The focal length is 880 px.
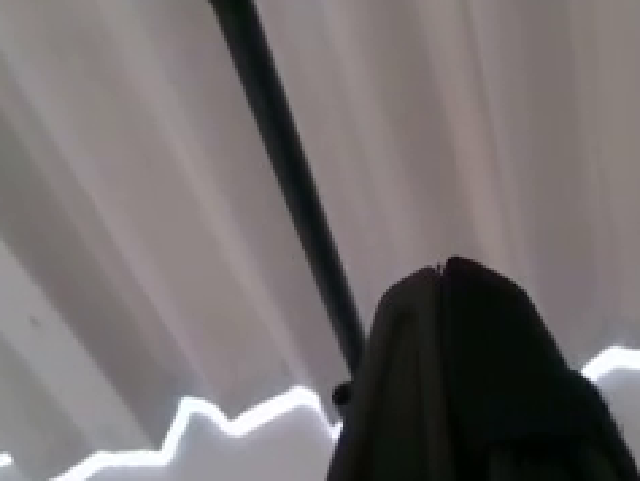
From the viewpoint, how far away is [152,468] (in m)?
1.562

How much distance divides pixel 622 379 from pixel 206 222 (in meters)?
0.732

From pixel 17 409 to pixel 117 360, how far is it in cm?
22.4

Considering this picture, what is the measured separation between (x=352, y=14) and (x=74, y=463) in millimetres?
991

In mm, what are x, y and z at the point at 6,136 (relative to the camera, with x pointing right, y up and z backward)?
(-412, 135, -1204)

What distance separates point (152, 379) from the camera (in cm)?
152.5

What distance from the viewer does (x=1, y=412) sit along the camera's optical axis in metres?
1.555

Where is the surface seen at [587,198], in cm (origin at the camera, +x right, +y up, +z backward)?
(39.0, 6.0, -127.2)

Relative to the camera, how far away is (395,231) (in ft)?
4.286

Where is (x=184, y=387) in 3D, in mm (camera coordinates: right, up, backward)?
(-234, -259, -1537)

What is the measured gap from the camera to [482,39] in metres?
1.101

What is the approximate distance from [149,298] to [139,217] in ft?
0.540

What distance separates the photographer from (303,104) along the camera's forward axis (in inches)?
45.89

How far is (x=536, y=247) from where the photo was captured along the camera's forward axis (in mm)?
1316

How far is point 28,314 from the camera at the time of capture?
1403 mm

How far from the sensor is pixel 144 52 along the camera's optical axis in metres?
1.110

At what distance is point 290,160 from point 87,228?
90.9cm

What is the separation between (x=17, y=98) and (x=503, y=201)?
66.9 centimetres
